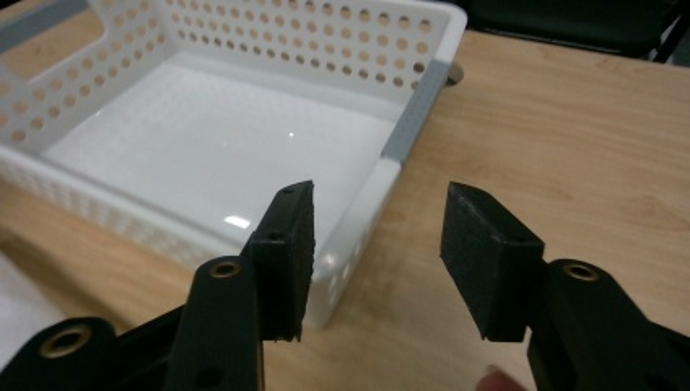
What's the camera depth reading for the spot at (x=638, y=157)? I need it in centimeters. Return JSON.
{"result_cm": 25.0}
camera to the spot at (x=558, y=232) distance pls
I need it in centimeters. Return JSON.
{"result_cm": 21.6}
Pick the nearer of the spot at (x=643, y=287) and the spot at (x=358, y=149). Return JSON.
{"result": "spot at (x=643, y=287)"}
